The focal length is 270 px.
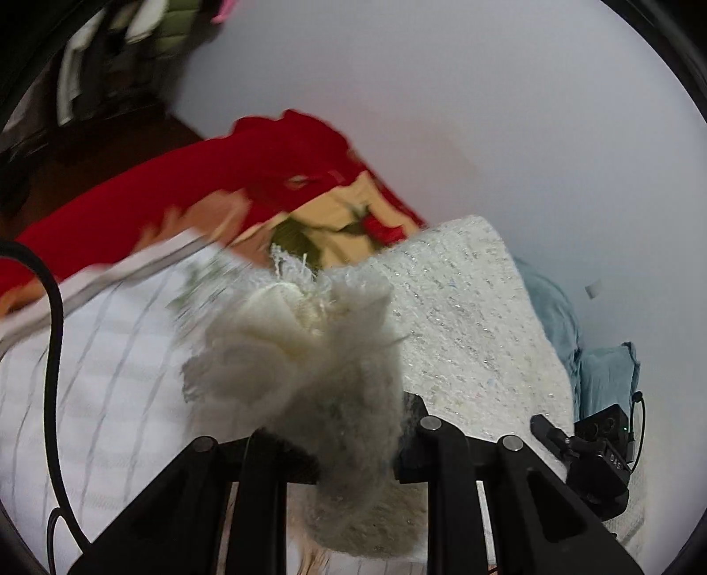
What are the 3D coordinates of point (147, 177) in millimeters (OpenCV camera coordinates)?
(-435, -255, 395)

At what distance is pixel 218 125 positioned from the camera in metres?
1.029

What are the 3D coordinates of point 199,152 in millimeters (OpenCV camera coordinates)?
(-394, -372, 524)

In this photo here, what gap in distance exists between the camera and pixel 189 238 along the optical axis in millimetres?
413

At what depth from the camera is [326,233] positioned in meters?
0.680

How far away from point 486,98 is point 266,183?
2.618 ft

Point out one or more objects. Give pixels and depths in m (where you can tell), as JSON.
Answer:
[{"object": "red floral blanket", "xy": [248, 176], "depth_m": 0.598}, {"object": "fuzzy white knit garment", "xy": [468, 319]}]

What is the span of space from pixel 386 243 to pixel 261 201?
0.424m

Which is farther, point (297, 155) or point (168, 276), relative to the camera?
point (297, 155)

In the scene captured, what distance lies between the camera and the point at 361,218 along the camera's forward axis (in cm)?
83.1

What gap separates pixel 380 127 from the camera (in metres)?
0.866

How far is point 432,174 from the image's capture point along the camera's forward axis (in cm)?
91.3

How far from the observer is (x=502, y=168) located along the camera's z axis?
0.800 metres

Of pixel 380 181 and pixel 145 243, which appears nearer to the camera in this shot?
pixel 145 243

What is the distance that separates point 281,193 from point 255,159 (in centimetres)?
14.5

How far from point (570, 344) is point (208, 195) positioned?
1.199 metres

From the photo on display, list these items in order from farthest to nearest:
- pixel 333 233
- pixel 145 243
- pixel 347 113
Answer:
pixel 347 113
pixel 333 233
pixel 145 243

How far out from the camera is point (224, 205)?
19.84 inches
